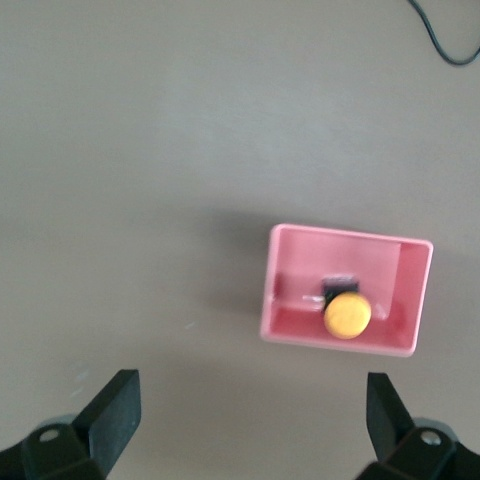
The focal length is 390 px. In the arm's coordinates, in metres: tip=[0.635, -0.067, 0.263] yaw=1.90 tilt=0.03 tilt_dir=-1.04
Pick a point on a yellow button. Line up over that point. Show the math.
Yellow button: at (347, 314)
Where the gripper would land: (275, 277)
Offset right in the image ≈ 0.064 m
Offset up in the image ≈ -0.026 m
Image right, in the arm's axes = (cos(yaw), sin(yaw)) = (cos(1.90), sin(1.90)) = (-0.323, 0.946)
Image up, in the arm's axes = (-sin(yaw), cos(yaw)) = (-0.946, -0.323)
Move = offset right × image right + offset up × image up = 0.064 × (-0.323, 0.946) + (-0.026) × (-0.946, -0.323) = (0.004, 0.069) m
Goal = tip + move = (0.635, -0.067) + (0.004, 0.069) = (0.639, 0.002) m
Length of the move = √(0.004² + 0.069²) = 0.069 m
Lined up already (within 0.02 m)? 0.069 ≥ 0.02, so no
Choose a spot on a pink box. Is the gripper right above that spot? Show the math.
Pink box: at (390, 265)
Where the gripper would land: (275, 277)
Offset right in the image ≈ 0.124 m
Offset up in the image ≈ 0.001 m
Image right, in the arm's axes = (cos(yaw), sin(yaw)) = (cos(1.90), sin(1.90)) = (-0.323, 0.946)
Image up, in the arm's axes = (-sin(yaw), cos(yaw)) = (-0.946, -0.323)
Move = offset right × image right + offset up × image up = 0.124 × (-0.323, 0.946) + 0.001 × (-0.946, -0.323) = (-0.041, 0.117) m
Goal = tip + move = (0.635, -0.067) + (-0.041, 0.117) = (0.594, 0.050) m
Length of the move = √((-0.041)² + 0.117²) = 0.124 m
Lined up (within 0.02 m)? 0.124 ≥ 0.02, so no
